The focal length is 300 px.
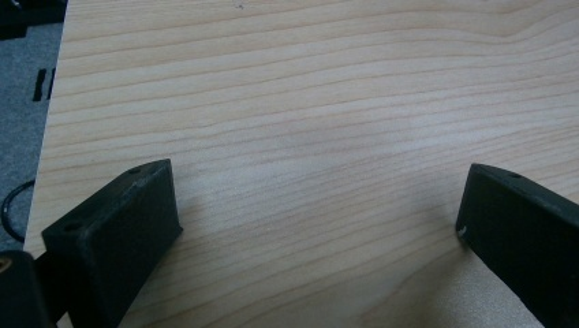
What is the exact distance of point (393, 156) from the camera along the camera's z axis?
0.111 meters

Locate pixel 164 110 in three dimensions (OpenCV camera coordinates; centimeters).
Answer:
(-5.0, -2.2, 11.8)

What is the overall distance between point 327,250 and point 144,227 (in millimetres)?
55

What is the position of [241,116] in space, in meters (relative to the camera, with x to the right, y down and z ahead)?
(-0.019, -0.019, 0.118)

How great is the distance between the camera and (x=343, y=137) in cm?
11.4

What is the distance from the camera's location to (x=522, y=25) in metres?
0.141

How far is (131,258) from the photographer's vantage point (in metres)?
0.066

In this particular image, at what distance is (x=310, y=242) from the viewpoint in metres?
0.098

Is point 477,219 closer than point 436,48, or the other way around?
point 477,219

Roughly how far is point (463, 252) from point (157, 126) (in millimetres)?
118

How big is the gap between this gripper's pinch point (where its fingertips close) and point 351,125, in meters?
0.027

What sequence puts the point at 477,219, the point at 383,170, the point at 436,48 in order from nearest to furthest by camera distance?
the point at 477,219
the point at 383,170
the point at 436,48

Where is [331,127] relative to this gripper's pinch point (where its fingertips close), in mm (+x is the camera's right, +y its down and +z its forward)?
(7, -22, 3)

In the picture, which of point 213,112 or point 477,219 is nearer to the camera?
point 477,219

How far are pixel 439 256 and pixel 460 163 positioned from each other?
37mm

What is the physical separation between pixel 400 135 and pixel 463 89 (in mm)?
38

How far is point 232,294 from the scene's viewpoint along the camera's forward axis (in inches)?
3.57

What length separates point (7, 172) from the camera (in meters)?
0.804

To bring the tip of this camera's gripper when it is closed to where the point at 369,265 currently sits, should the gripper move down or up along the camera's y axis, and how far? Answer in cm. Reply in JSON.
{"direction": "down", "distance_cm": 2.5}

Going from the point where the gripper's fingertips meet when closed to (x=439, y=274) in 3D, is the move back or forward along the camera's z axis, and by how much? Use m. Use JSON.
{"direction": "back", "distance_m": 0.020}

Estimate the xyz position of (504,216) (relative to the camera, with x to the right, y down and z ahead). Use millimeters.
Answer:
(52, 13, 71)

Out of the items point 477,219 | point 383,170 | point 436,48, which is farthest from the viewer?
point 436,48

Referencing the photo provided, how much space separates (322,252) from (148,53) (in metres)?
0.111

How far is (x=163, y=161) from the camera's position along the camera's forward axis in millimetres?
81

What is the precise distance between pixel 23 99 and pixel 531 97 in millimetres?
1206

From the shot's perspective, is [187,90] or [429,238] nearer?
[429,238]

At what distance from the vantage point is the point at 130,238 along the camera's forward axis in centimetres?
6.5
